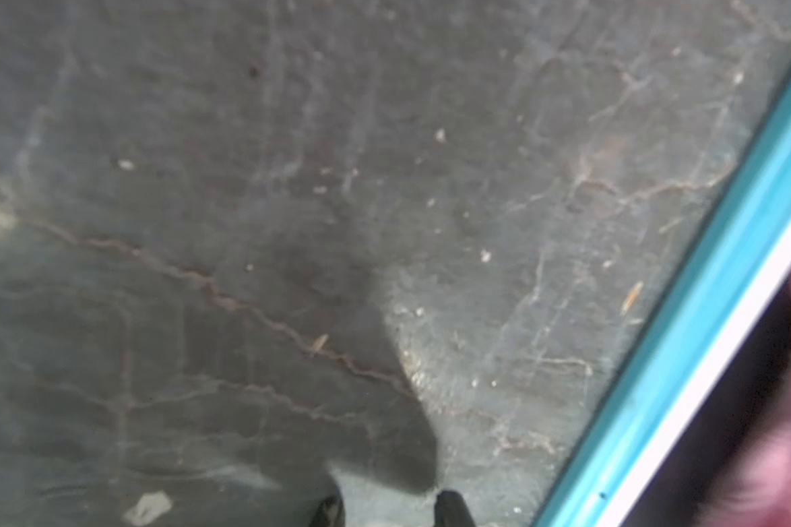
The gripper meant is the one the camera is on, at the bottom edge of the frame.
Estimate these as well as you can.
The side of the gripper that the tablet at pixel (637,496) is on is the right.
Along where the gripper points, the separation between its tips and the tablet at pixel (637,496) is 0.8 in.
